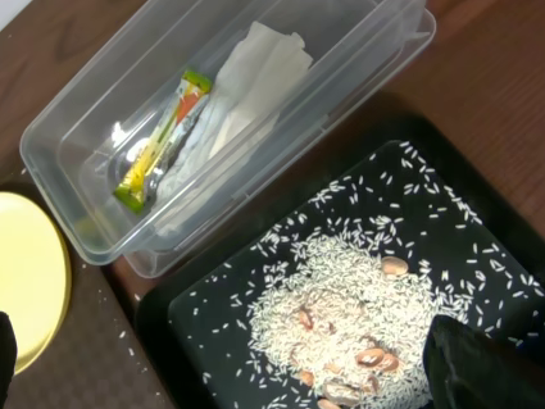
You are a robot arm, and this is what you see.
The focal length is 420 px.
In camera coordinates, point (37,237) has a depth of 39.1 centimetres.
Looking at point (31,10) and point (42,236), what sits nearer the lens is point (42,236).
Of the two, point (218,339) and point (30,163), the one nearest the camera is point (30,163).
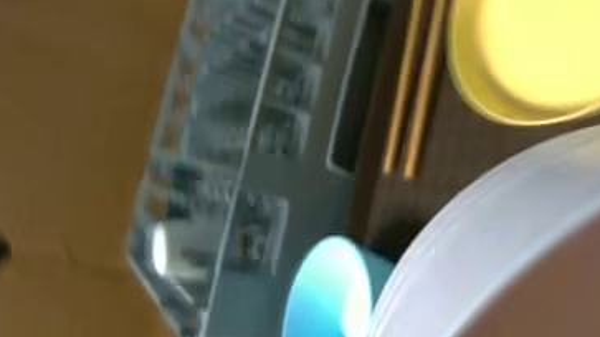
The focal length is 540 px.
In camera coordinates, point (356,15) has a depth of 44.8 centimetres.
Looking at point (28,278) and point (526,98), what sits nearer the lens is point (526,98).
Of the two, point (387,334) and point (253,131), the one nearest the camera is point (387,334).
